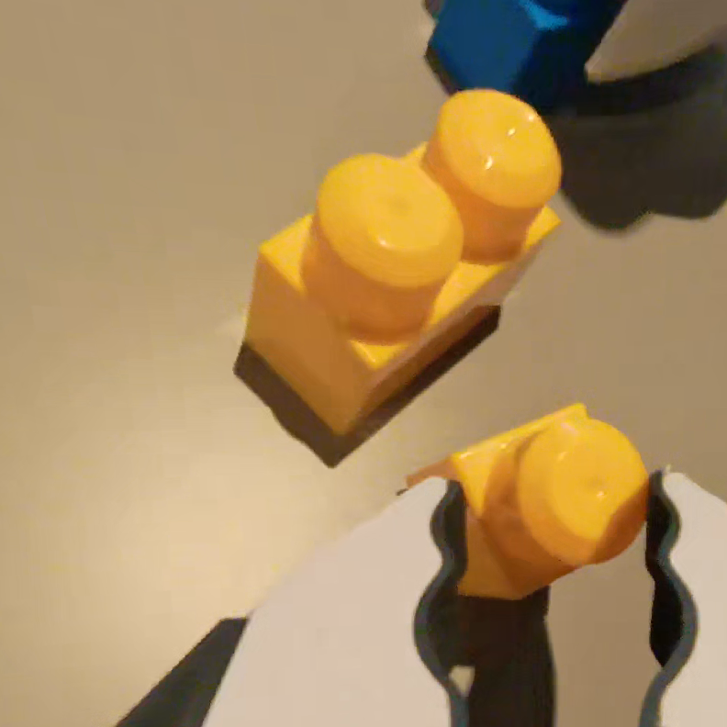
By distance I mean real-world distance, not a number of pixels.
**So how far is the point at (103, 199) from the point at (198, 83)?**
4.2 centimetres

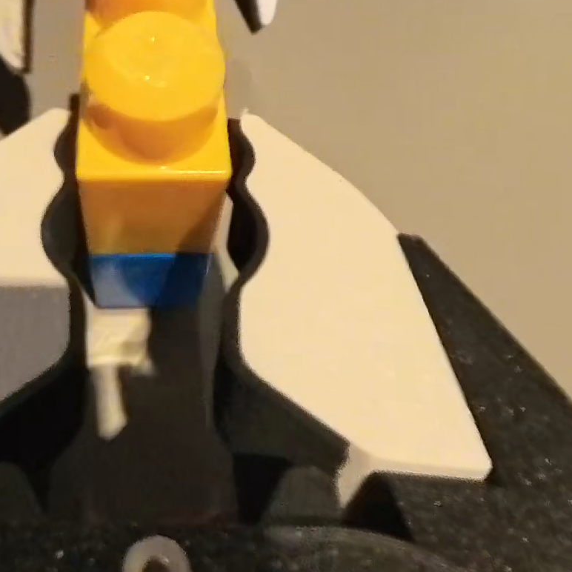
**So how far is the point at (179, 0) from the point at (225, 308)?**
10.0 centimetres

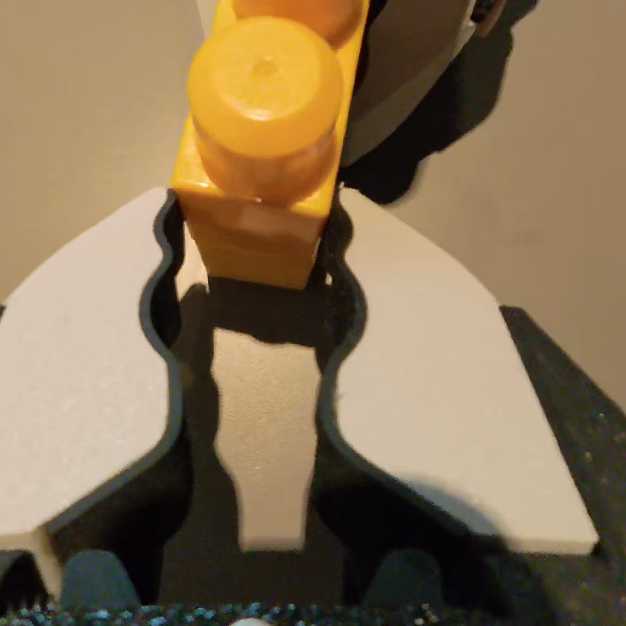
**So how far is the point at (278, 534) from the point at (109, 487)?**
11.7 centimetres

